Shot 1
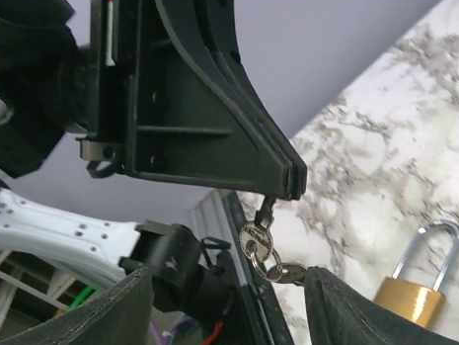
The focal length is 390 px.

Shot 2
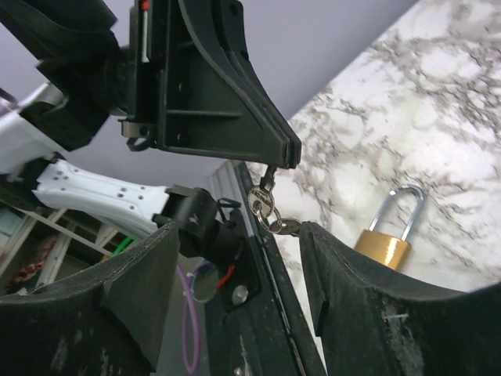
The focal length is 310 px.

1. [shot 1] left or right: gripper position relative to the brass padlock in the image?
left
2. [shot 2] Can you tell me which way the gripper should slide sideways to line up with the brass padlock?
right
